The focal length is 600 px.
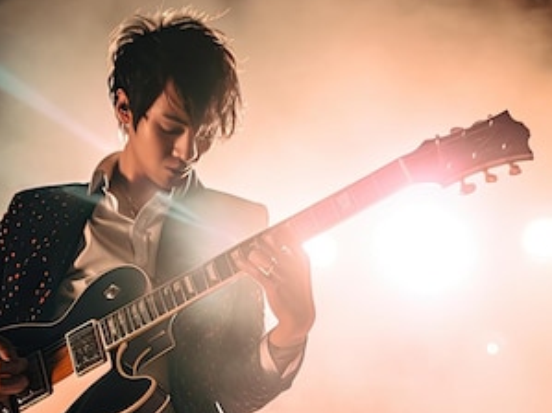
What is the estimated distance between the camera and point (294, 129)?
161 inches

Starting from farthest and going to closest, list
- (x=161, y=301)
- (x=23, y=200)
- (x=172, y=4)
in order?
(x=172, y=4) > (x=23, y=200) > (x=161, y=301)

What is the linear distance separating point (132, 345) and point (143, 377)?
10 centimetres

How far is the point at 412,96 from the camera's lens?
3.99 m

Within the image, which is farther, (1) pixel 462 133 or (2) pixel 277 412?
(2) pixel 277 412

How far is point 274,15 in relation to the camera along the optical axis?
3.92 m

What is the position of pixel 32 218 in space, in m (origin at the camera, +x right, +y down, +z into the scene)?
(-0.87, 0.04, 2.07)

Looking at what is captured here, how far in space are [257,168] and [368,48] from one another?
1.00m

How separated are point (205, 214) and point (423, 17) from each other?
2.34 m

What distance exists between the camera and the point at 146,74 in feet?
7.24

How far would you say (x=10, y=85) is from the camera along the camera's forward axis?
4.00 metres

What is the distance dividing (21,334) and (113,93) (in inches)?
39.3

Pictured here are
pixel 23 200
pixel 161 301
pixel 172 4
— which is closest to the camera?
pixel 161 301

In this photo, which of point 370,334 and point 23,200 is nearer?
point 23,200

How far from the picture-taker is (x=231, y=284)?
1.96 m

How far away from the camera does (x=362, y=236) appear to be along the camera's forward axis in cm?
412

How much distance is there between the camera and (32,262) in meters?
1.96

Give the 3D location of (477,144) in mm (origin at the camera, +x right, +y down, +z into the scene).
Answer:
(620, -184, 1999)

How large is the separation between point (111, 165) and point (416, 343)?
2.99 m

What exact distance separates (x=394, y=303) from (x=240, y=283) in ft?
8.58

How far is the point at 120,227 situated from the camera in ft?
6.76

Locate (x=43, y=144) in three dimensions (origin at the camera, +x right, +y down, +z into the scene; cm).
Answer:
(-159, -42, 402)

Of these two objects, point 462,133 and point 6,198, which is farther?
point 6,198
